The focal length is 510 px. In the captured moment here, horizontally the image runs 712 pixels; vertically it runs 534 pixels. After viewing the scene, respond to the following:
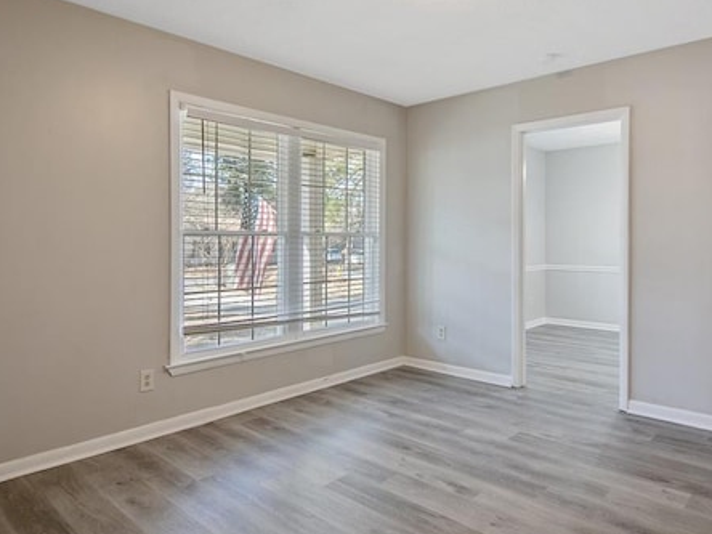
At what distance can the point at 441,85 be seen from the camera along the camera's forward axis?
422 centimetres

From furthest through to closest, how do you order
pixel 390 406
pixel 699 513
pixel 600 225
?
pixel 600 225
pixel 390 406
pixel 699 513

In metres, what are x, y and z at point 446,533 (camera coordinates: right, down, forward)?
(0.38, 1.11, 2.13)

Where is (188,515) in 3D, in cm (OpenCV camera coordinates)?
(-73, 110, 235)

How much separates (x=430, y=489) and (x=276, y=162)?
2.52m

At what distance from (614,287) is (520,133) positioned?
3707 mm

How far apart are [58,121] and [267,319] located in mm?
1808

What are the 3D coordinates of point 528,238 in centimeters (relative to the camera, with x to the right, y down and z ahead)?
(247, -41, 712)

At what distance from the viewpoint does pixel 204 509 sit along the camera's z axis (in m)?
2.40

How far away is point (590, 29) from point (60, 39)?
3.02 meters

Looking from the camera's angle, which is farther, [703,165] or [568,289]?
[568,289]

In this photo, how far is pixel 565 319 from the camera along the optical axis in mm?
7321

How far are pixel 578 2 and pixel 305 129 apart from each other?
215cm

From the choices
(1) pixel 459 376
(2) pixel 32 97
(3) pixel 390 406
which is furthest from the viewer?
(1) pixel 459 376

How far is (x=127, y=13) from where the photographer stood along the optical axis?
301 centimetres

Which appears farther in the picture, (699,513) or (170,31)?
(170,31)

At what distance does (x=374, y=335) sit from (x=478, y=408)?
1.33 metres

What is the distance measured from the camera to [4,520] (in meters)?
2.37

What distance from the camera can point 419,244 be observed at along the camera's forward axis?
488 centimetres

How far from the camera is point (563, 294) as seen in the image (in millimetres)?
7373

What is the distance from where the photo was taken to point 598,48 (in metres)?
3.30

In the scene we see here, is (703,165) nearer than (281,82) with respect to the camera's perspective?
Yes

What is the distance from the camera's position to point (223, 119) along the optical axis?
3543 millimetres
